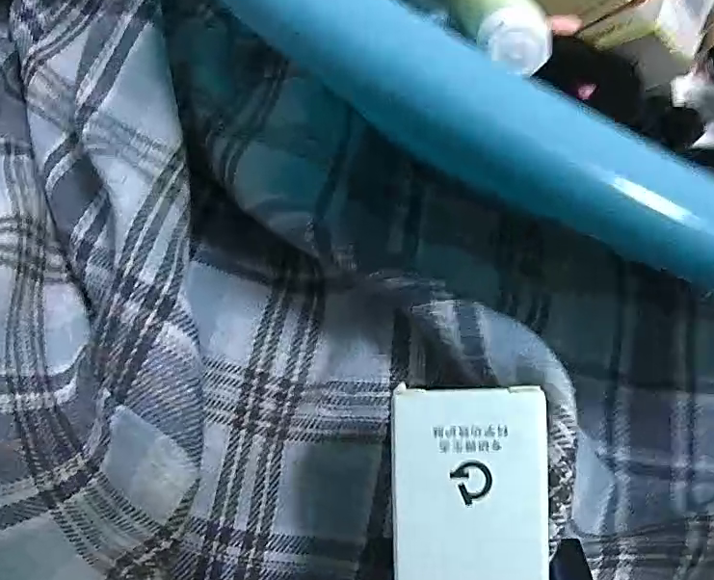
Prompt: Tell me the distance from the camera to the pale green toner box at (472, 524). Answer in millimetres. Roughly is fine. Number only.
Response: 89

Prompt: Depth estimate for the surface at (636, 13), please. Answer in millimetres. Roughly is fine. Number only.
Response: 149

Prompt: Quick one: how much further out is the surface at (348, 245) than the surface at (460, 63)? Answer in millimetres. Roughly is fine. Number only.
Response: 58

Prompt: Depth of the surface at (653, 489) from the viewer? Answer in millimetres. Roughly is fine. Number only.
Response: 134

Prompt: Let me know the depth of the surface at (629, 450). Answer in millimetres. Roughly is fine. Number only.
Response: 139

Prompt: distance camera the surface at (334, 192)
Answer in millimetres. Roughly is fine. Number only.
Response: 132

